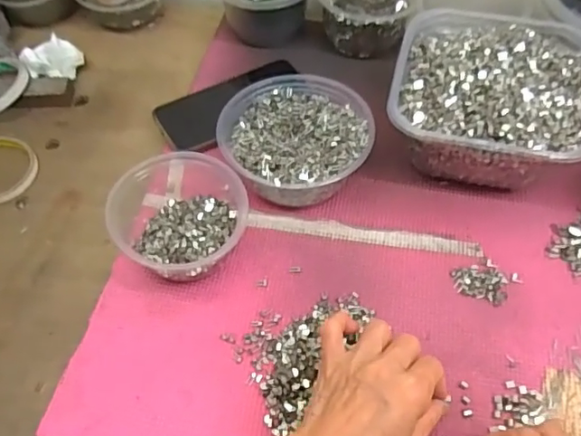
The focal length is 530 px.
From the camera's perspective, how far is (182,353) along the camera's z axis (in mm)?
417

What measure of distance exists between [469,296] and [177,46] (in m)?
0.459

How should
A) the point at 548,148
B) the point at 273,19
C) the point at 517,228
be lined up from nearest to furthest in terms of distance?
the point at 548,148, the point at 517,228, the point at 273,19

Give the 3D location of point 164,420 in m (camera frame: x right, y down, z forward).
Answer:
(-0.095, 0.153, 0.385)

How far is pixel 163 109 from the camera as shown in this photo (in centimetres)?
58.2

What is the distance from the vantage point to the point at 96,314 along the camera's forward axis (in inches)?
17.35

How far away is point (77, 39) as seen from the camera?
2.193 ft

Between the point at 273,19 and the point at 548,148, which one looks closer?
the point at 548,148

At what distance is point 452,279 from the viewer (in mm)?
453

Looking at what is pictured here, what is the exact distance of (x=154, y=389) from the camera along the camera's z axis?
401mm

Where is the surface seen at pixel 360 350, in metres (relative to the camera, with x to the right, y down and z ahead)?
(0.047, 0.090, 0.352)

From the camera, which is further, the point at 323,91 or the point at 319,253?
the point at 323,91

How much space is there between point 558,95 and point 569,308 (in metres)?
0.187

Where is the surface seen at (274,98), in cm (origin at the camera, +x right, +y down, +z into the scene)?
(-1.6, -11.0, 52.4)

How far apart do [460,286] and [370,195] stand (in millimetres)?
122

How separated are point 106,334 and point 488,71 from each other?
0.397 meters

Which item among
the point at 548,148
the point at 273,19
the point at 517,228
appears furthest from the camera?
the point at 273,19

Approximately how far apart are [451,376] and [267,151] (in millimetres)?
243

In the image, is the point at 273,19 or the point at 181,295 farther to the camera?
the point at 273,19

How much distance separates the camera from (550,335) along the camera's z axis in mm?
422

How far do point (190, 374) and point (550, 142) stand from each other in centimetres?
34.4

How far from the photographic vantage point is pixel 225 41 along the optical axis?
650 millimetres

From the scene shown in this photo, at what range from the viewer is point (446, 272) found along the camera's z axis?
457mm
